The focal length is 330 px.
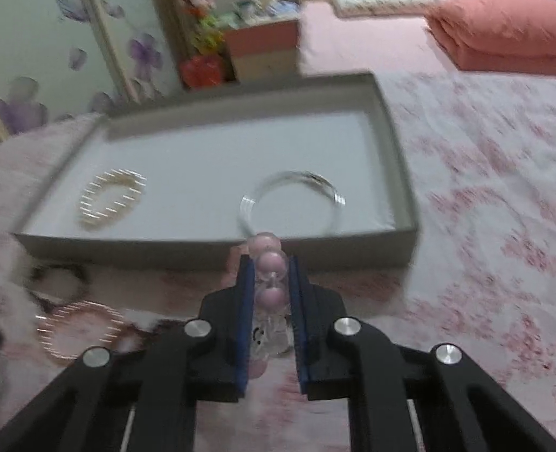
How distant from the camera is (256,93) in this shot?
1.065 ft

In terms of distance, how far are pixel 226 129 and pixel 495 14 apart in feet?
3.534

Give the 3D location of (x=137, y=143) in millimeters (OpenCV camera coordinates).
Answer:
(-162, -92, 347)

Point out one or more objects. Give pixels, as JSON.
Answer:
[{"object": "pink bead bracelet", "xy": [265, 244]}]

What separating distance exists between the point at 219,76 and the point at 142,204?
1.847 meters

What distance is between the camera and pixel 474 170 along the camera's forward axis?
22.5 centimetres

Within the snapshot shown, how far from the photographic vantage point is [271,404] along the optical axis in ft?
0.491

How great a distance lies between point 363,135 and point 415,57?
40.75 inches

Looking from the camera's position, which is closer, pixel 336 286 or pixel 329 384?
pixel 329 384

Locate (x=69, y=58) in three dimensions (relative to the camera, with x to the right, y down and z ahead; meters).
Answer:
(-0.897, -0.687, 1.077)

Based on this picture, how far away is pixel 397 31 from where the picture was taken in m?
1.234

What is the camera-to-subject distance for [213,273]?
0.211 metres

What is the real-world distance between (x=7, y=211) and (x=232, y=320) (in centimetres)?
40.1

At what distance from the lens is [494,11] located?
2.520 ft

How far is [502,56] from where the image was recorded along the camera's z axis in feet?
2.684

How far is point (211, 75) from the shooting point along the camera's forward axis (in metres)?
1.838

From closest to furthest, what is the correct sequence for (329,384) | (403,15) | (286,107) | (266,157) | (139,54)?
(329,384), (266,157), (286,107), (403,15), (139,54)

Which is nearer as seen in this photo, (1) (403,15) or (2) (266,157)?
(2) (266,157)
